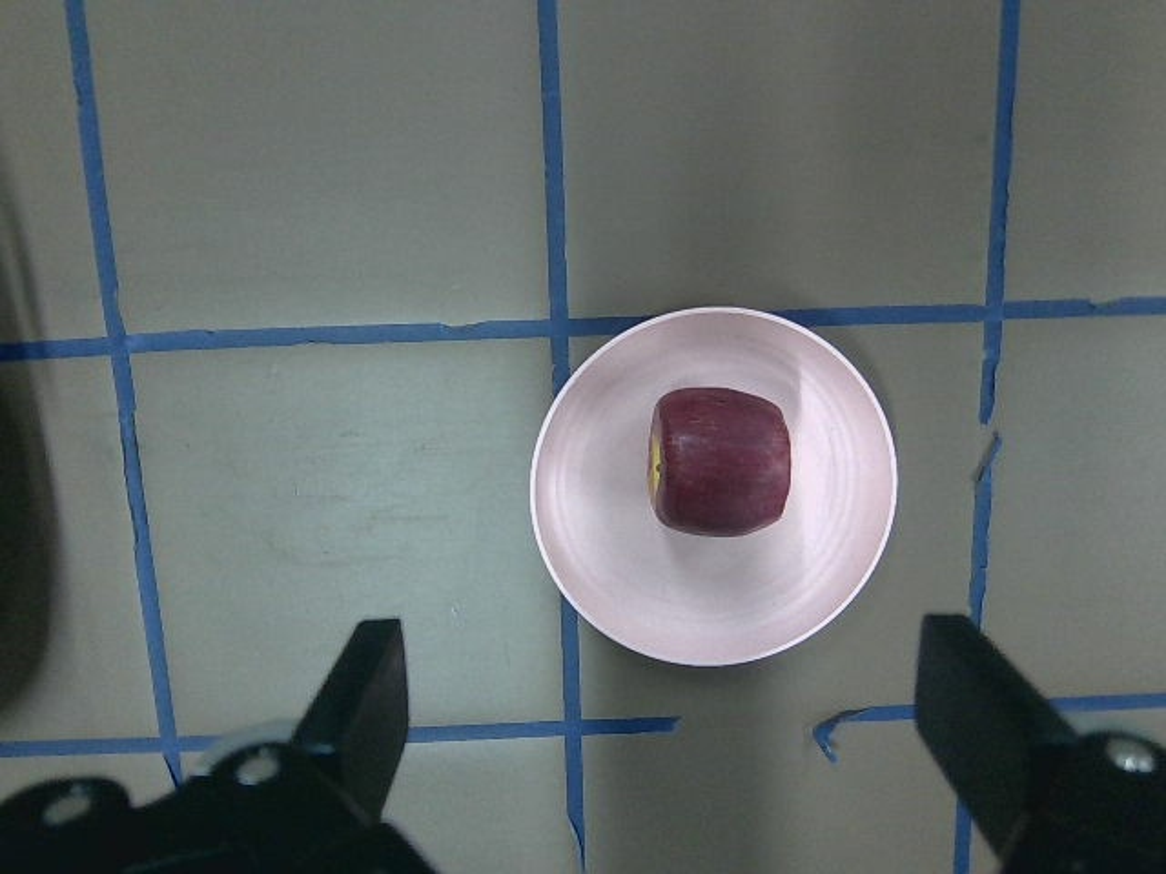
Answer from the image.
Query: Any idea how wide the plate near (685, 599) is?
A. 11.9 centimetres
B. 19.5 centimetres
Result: B
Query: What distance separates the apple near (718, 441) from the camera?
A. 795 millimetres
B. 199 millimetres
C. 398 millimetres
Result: C
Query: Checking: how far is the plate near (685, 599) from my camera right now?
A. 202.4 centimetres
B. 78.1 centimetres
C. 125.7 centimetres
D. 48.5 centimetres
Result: D
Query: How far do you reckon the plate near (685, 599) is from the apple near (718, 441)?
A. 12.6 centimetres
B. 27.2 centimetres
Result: A
